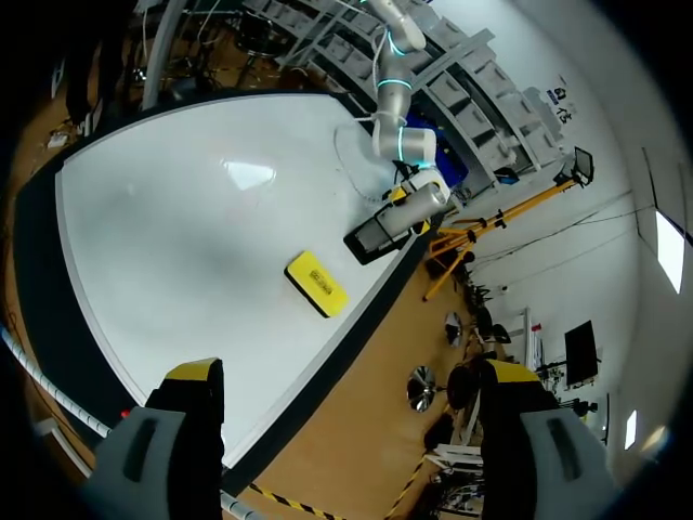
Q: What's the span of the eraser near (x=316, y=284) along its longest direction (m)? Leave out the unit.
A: 0.115
